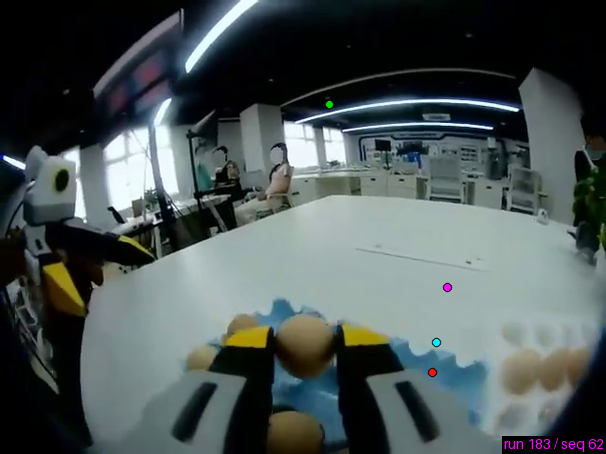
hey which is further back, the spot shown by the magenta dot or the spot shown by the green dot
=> spot shown by the green dot
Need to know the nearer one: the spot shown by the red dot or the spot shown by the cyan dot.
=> spot shown by the red dot
